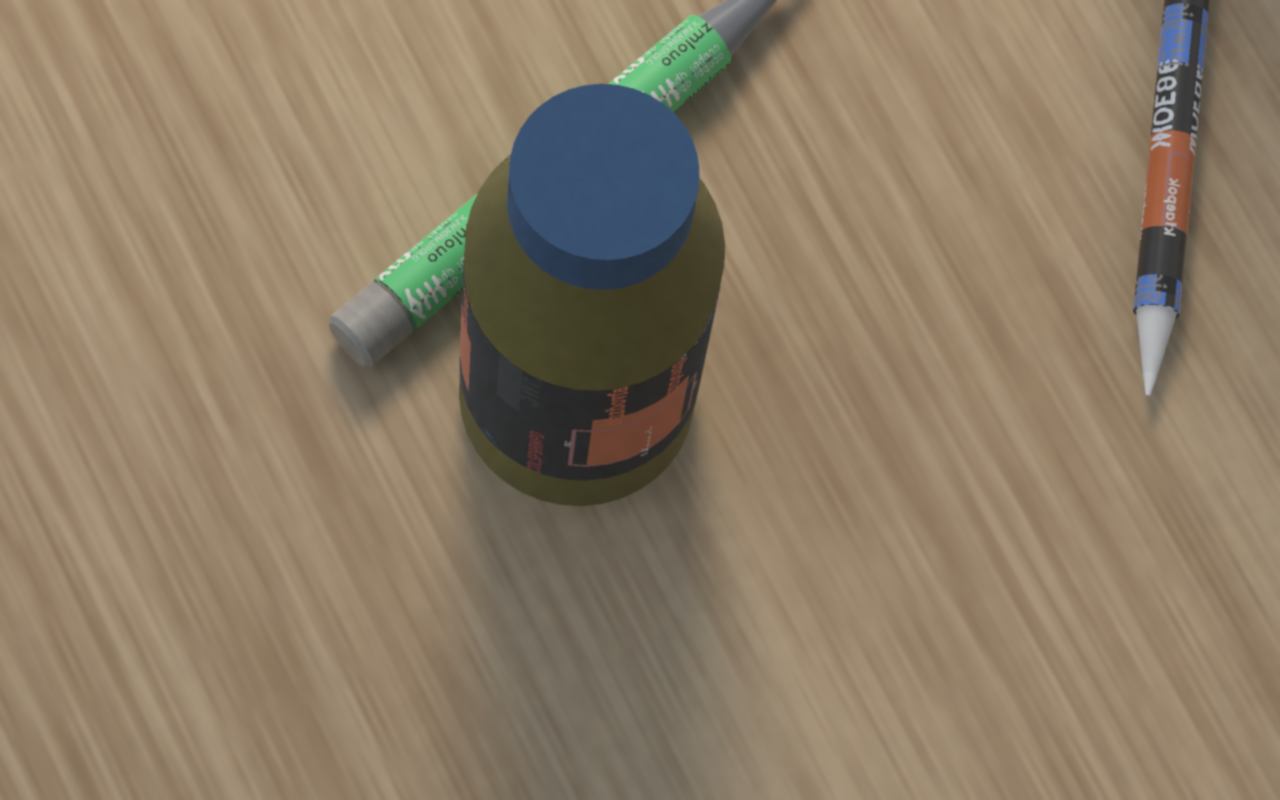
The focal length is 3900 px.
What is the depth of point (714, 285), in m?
0.639
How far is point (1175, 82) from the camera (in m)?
0.729
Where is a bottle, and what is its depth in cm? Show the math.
Location: (588, 298)
Opposite edges: (462, 288), (717, 301)
Span in the image = sqrt((717 - 462)^2 + (301 - 288)^2) = 255 px
True span: about 4.2 cm
Distance = focal length * true span / span in the image = 3900 * 4.2 / 255 = 64.2 cm
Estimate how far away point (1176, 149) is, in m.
0.724
